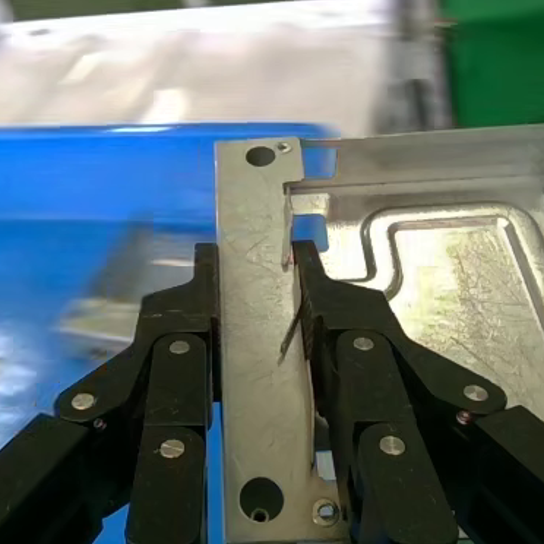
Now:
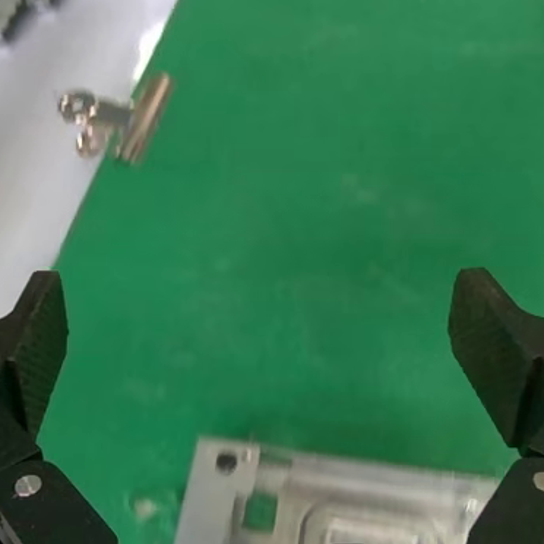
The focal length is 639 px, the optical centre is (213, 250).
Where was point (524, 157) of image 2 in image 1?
out of view
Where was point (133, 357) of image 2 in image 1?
out of view
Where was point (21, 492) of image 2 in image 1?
on the gripper
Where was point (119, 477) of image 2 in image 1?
out of view
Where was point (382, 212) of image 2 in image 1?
out of view
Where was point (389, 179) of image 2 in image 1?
out of view
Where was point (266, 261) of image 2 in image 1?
out of view
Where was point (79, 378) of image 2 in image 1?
out of view
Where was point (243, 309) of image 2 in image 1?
out of view
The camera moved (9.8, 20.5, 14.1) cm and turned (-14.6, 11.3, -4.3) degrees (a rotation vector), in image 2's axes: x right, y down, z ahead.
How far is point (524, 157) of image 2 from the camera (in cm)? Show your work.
In image 1: out of view, so can't triangulate
Depth ~ 32.6 cm
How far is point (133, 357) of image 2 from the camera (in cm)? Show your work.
In image 1: out of view, so can't triangulate
Depth ~ 28.8 cm
